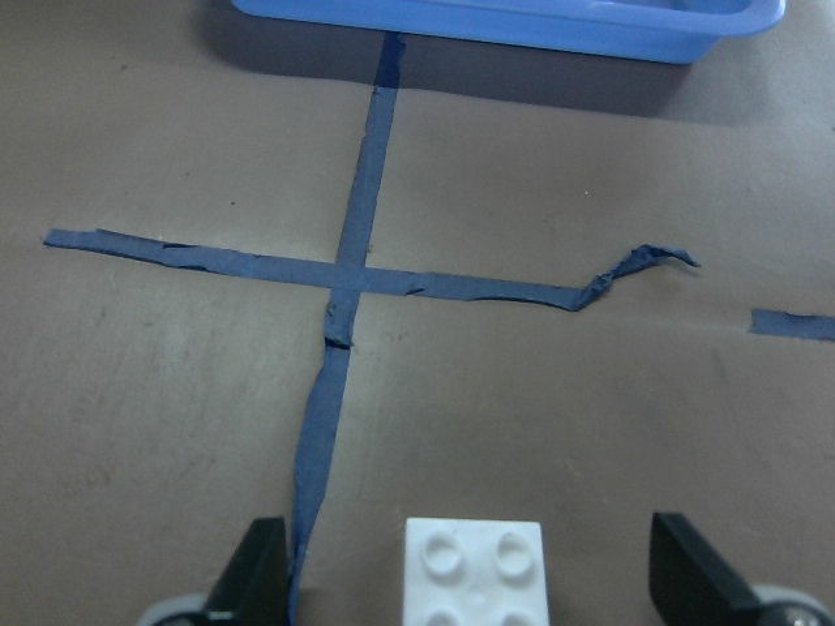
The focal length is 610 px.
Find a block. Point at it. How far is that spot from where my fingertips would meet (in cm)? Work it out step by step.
Where the fingertips would meet: at (464, 531), depth ≈ 16.0 cm
Block: at (474, 573), depth ≈ 13.6 cm
Forward = object depth - fingertip depth = 13.6 - 16.0 = -2.4 cm
Right of the fingertips ≈ 0.0 cm
Down from the fingertips ≈ 0.1 cm
Total distance = √(forward² + right² + down²) = √((-2.4)² + 0.0² + 0.1²) = 2.4 cm
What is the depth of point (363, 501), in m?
0.163
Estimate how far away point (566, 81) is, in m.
0.265
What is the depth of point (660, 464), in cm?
17.4
